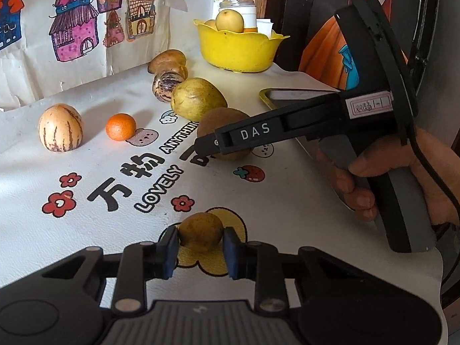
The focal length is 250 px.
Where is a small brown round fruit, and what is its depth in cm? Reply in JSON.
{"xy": [202, 230], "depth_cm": 15.3}
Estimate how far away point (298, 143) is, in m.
0.294
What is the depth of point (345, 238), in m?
0.181
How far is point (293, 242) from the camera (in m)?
0.178
